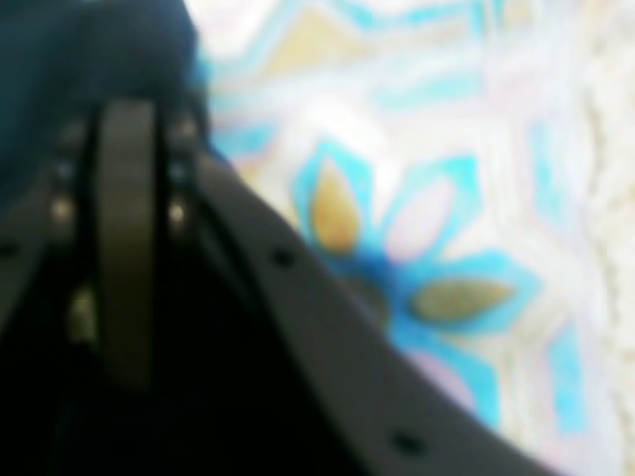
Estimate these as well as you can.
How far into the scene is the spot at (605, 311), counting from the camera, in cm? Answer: 14.9 cm
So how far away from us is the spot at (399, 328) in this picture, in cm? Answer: 14.7 cm
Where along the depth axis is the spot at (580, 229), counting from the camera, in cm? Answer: 14.7 cm
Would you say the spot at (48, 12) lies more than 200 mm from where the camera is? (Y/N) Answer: N
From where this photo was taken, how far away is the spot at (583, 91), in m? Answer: 0.142 m
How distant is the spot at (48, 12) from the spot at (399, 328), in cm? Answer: 9.4 cm
